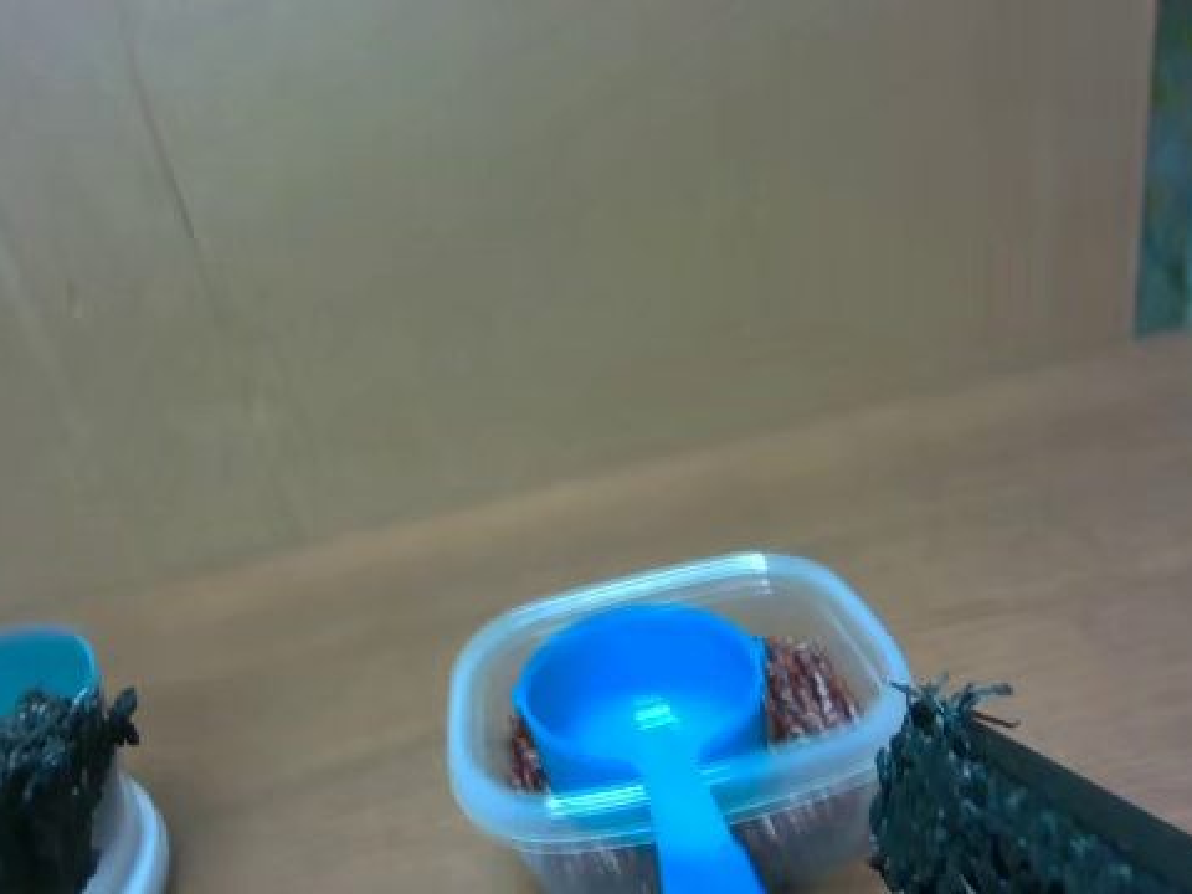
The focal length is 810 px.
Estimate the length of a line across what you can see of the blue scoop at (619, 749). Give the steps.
Actual size: about 6.9 cm
Opposite edges: (540, 749), (751, 749)
Apparent size = 751 - 540 = 211 px
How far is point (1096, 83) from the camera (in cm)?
53.8
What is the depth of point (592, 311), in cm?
58.9
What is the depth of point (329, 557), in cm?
61.6
